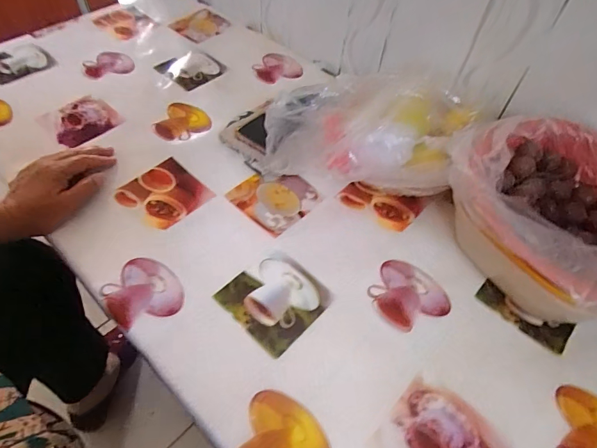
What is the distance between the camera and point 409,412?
366 millimetres

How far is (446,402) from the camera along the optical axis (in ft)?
1.217

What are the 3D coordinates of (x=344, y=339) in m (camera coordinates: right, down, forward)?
(0.049, 0.121, 0.407)

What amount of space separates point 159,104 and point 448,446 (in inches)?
23.26

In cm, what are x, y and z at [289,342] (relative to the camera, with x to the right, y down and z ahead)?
(-1.0, 12.3, 40.1)

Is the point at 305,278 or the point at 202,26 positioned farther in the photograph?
the point at 202,26

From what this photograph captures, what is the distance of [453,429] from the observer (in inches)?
14.06

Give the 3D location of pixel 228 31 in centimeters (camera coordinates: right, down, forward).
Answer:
(-13.3, -36.6, 74.0)

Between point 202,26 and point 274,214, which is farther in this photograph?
point 202,26

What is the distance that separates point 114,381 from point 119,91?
0.582 meters

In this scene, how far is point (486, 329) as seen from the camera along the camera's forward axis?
421 millimetres

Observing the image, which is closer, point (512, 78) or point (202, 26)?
point (512, 78)

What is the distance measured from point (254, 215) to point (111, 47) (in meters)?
0.468

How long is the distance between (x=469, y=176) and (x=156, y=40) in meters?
0.622

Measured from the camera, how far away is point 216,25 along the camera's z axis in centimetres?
75.0

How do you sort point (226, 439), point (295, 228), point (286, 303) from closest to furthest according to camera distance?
point (226, 439), point (286, 303), point (295, 228)

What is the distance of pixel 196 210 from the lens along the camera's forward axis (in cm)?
49.7

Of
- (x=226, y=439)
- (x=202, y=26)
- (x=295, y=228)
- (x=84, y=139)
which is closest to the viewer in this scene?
(x=226, y=439)

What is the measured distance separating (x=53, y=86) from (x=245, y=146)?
14.25 inches

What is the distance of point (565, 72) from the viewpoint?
18.80 inches

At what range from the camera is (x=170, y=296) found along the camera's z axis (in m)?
0.423

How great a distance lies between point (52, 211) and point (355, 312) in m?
0.370

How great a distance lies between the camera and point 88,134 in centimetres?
56.4
